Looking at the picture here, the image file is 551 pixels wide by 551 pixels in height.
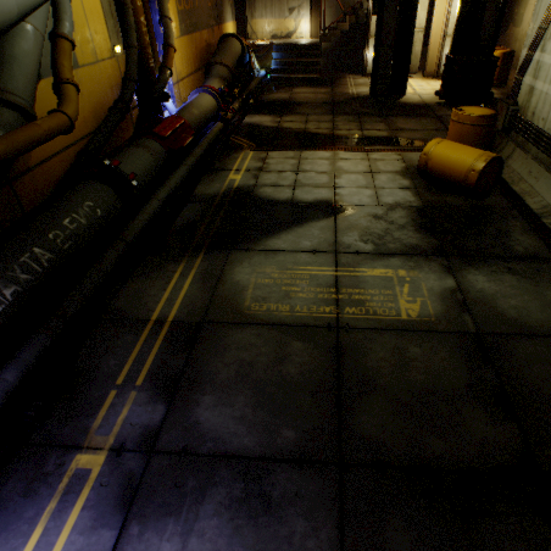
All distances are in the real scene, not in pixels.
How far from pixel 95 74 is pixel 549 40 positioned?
8.18 m

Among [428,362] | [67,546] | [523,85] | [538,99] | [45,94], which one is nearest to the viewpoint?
[67,546]

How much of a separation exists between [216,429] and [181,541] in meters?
0.82

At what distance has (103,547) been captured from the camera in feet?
8.88

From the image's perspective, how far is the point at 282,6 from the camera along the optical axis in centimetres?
1736

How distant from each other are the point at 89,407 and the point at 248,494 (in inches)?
65.2

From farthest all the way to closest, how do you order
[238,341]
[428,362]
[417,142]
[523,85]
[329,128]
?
[329,128]
[417,142]
[523,85]
[238,341]
[428,362]

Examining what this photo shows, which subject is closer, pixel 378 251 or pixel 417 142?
pixel 378 251

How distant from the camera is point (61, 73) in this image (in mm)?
5310

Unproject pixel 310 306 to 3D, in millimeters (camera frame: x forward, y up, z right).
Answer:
(4539, -356, 417)

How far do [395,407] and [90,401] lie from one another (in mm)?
2724

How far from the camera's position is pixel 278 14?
1755 cm

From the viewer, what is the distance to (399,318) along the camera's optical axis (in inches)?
169

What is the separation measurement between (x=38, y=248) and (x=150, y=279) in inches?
49.4

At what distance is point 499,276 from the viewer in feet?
15.8

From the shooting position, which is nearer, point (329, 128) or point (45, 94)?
point (45, 94)

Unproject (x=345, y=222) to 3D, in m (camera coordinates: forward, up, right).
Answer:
(6.11, 0.85, 1.13)

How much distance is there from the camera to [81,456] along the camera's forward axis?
323cm

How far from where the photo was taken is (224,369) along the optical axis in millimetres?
3856

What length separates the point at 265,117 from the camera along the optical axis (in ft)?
37.2

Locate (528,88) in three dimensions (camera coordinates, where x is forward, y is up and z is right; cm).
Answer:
(711, 359, 486)

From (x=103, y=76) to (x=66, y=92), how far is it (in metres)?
2.79

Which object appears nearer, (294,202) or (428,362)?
(428,362)
